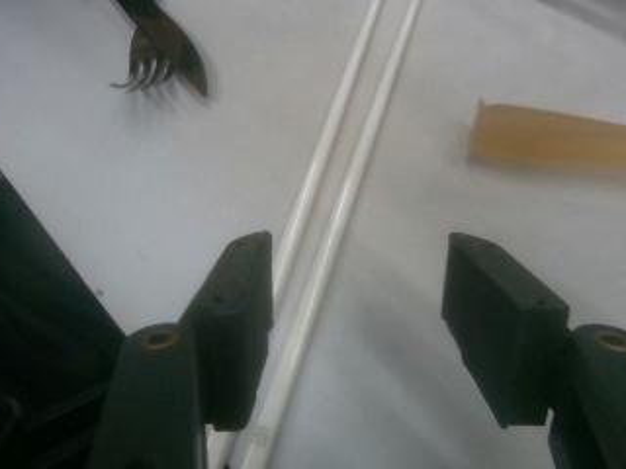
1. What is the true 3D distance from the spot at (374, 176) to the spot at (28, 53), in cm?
Around 19.1 cm.
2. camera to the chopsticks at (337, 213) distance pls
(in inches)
Roughly 6.3 in.
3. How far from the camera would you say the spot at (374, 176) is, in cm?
The depth is 16.4 cm.
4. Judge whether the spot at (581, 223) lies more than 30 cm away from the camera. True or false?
False.
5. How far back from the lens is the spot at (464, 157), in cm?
The camera is 16.2 cm from the spot at (464, 157).
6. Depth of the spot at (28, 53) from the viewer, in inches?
That's 8.6 in.
